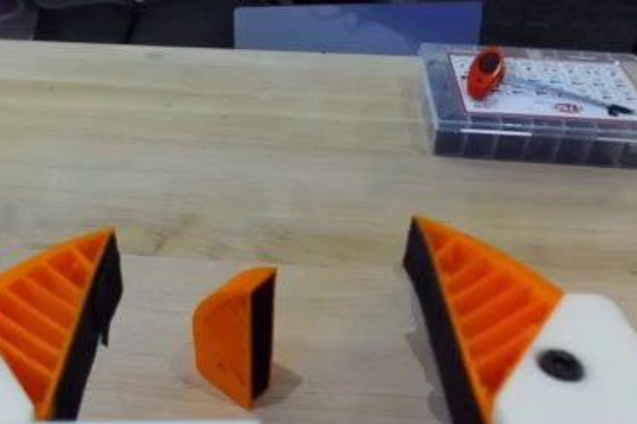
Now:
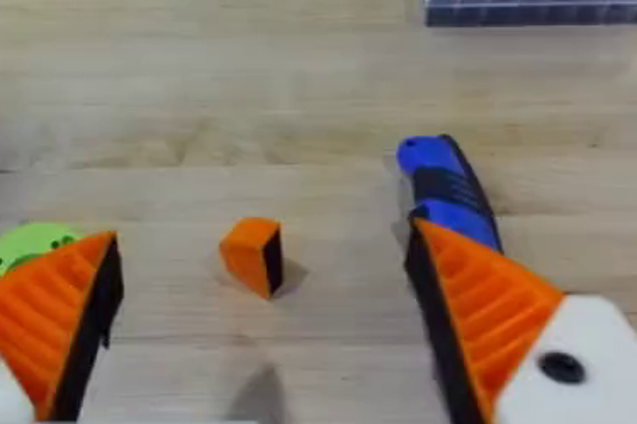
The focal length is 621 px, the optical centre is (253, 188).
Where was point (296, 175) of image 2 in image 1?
[291, 275]
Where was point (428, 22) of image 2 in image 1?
[437, 151]
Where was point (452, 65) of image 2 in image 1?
[465, 189]
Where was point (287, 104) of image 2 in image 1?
[285, 208]
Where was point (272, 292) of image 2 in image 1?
[254, 398]
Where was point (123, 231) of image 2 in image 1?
hidden
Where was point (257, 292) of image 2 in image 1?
[233, 398]
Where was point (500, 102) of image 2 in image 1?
[521, 225]
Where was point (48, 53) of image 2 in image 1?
[31, 146]
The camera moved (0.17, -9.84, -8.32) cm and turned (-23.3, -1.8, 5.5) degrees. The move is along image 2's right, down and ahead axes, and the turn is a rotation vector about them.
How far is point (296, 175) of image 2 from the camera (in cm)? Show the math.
Same point in image 1: (291, 275)
Lens distortion: small
Corrected for the turn = (291, 275) rotated by (23.3, 1.8, -5.5) degrees = (308, 13)
Parallax in y = 13 - 175 = -162 px
Pixels from centre = 13 - 188 = -175 px
Depth = (focal length * move down - pixels from centre * move ahead) / parallax = (621 * (-9.84) - (-175) * (-8.32)) / (-162) = (-6110.64 - 1456) / (-162) = -7566.64 / (-162) = 46.7 cm
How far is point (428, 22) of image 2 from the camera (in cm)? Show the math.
Same point in image 1: (437, 151)
Lens distortion: small
Corrected for the turn = (437, 151) rotated by (23.3, 1.8, -5.5) degrees = (465, -148)
Parallax in y = -148 - 22 = -170 px
Pixels from centre = -148 - 188 = -336 px
Depth = (focal length * move down - pixels from centre * move ahead) / parallax = (621 * (-9.84) - (-336) * (-8.32)) / (-170) = (-6110.64 - 2795.52) / (-170) = -8906.16 / (-170) = 52.4 cm
